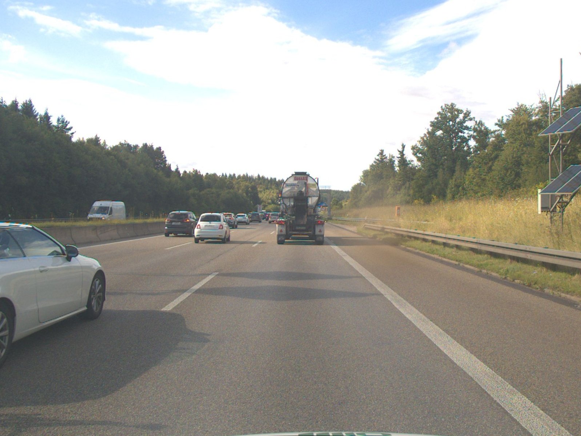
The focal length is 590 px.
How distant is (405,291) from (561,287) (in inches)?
126

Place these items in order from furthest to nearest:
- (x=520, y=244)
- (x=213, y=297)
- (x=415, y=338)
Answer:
(x=520, y=244)
(x=213, y=297)
(x=415, y=338)

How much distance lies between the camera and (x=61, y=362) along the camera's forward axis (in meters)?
6.30

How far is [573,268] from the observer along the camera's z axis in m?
13.2

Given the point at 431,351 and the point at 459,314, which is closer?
the point at 431,351

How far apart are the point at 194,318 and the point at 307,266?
345 inches

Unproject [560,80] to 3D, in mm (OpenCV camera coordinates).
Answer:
(8290, -4036, 17655)

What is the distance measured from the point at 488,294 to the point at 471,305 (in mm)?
1514

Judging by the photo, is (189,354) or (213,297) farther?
(213,297)

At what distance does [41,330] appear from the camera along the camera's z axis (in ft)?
22.4

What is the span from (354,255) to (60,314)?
15.6 m

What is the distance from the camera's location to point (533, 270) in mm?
14451

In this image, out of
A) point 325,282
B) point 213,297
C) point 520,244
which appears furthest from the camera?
point 520,244

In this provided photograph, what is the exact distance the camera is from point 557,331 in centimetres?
769

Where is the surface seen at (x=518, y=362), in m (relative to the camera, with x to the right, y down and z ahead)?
(2.38, 1.43, 6.03)

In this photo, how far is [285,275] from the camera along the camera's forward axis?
1479cm

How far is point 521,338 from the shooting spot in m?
7.23

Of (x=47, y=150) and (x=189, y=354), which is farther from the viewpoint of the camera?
(x=47, y=150)

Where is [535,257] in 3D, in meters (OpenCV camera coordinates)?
(5.95, 0.90, 14.04)

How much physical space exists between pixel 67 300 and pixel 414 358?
429cm

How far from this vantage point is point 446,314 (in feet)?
29.2

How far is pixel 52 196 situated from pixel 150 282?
71.6m

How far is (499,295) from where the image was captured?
11.1 meters
